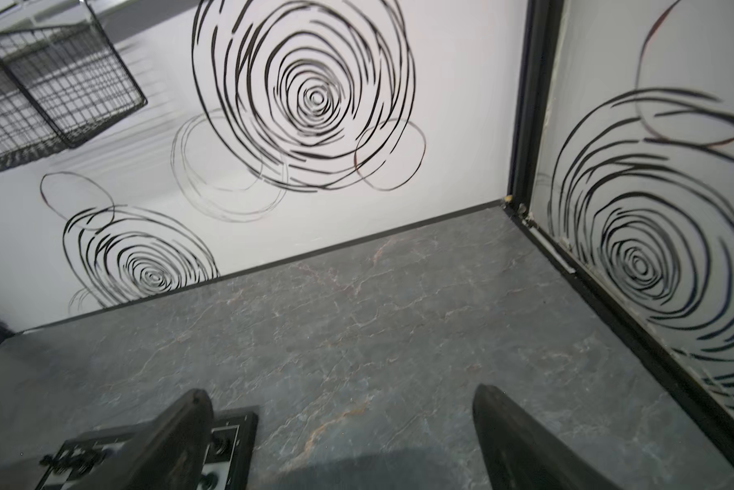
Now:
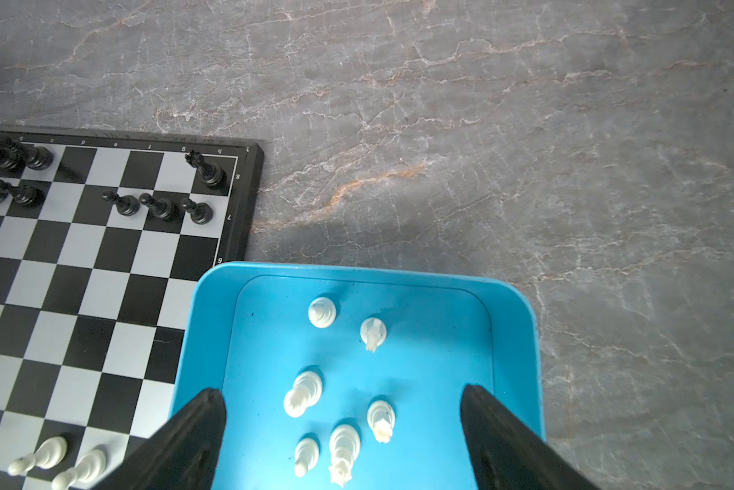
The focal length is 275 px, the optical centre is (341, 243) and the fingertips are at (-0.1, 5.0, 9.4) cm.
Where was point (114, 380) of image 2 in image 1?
out of view
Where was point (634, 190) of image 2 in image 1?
[514, 387]
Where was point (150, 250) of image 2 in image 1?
out of view
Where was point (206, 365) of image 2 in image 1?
out of view
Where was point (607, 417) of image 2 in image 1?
out of view
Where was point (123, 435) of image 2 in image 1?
out of view
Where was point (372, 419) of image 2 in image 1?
out of view
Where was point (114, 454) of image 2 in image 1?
out of view
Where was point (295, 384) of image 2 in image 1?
out of view
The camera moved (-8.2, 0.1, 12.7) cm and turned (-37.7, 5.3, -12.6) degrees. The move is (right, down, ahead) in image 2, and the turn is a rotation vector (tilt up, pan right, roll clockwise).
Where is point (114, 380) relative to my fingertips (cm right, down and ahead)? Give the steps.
In image 1: out of view, so can't triangulate
Depth by eye ≈ 18.7 cm
Right of the camera ≈ -15.5 cm
Down from the camera ≈ 8.7 cm
From the fingertips = (right, down, depth) − fingertips = (-15.5, 8.7, 18.7) − (-0.1, 5.0, 9.4) = (-15.4, 3.7, 9.3) cm
Would the fingertips close on that exact spot? no
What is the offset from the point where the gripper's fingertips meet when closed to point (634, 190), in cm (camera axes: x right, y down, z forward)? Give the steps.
In image 1: (514, 387)
Lens distortion: small
Corrected for the turn = (514, 387) rotated by (37.7, -5.3, 12.6) degrees = (450, 219)
Disparity in x = 450 − 634 = -184 px
Pixels from centre = 450 − 341 = 109 px
Depth = (focal length × move right − pixels from centre × move ahead) / disparity = (275 × (-8.2) − 109 × 12.7) / (-184) = (-2255 − 1384.3) / (-184) = -3639.3 / (-184) = 19.8 cm
Right of the camera ≈ 21.2 cm
Down from the camera ≈ -3.6 cm
From the fingertips = (right, down, depth) − fingertips = (21.2, -3.6, 19.8) − (-0.1, 5.0, 9.4) = (21.3, -8.6, 10.4) cm
Would the fingertips close on that exact spot? no
